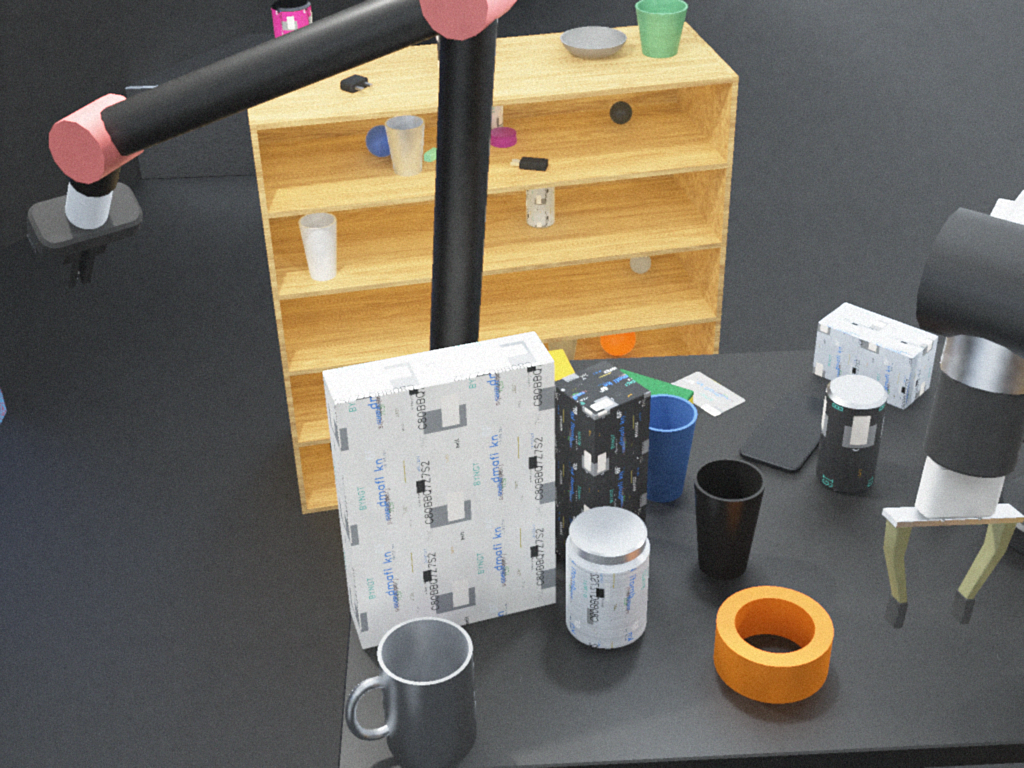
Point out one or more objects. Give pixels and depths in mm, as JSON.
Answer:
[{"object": "cup", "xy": [669, 446], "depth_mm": 1481}, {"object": "card", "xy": [709, 394], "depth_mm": 1711}]

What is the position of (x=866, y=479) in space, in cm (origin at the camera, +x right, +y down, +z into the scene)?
(39.8, 10.7, 153.0)

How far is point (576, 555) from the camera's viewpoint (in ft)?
4.259

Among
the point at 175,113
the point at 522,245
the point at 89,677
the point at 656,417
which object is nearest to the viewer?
the point at 175,113

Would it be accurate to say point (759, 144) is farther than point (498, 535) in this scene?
Yes

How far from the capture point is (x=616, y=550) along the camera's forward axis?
127.9 cm

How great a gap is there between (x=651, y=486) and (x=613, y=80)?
101.5cm

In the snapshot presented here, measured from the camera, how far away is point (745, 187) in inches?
149.52

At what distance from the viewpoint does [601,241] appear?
2507 millimetres

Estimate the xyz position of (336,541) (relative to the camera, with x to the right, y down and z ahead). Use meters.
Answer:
(-0.330, 0.296, 2.559)

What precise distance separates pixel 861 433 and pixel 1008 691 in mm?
324

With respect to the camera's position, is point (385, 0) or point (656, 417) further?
point (656, 417)

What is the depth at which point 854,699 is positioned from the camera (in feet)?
4.202

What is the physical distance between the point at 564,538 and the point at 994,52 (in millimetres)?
3798

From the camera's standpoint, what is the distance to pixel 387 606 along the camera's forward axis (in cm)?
133.0

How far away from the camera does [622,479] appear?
4.504 ft

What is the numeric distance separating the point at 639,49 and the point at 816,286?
1.085 m

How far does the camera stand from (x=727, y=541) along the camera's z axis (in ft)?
4.552
